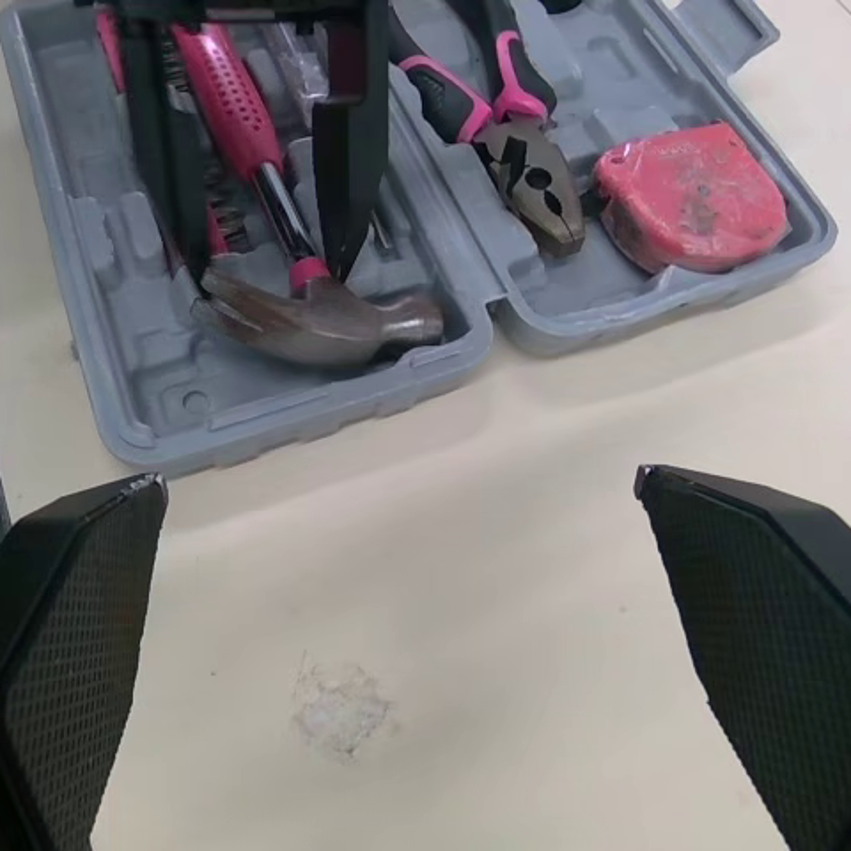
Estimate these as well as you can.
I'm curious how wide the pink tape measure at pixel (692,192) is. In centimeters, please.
5.9 centimeters
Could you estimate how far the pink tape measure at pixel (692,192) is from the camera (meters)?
0.235 meters
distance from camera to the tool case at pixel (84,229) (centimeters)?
22.7 centimeters
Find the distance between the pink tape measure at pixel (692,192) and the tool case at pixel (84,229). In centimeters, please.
20.3 centimeters
